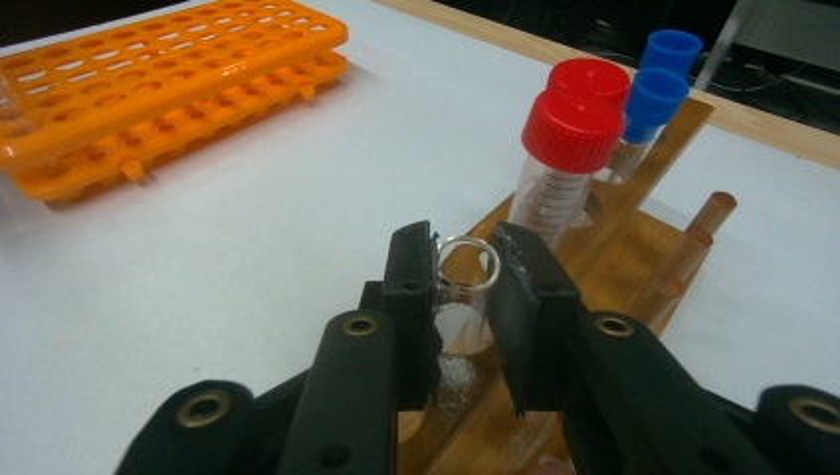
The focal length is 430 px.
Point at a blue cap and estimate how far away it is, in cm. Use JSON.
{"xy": [660, 88], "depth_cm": 13.1}
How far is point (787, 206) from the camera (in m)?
0.274
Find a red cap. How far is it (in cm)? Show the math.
Pixel: (575, 123)
Edge pixels: (529, 114), (612, 147)
Size in the image = √((612 - 529)² + (147 - 114)²) = 89 px
Physical size ≈ 2.0 cm
Distance from the camera = focal length × physical size / size in the image = 430 × 2.0 / 89 = 9.7 cm
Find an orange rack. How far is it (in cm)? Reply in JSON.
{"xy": [121, 95], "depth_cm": 26.2}
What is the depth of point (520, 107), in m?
0.348
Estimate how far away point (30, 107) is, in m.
0.247
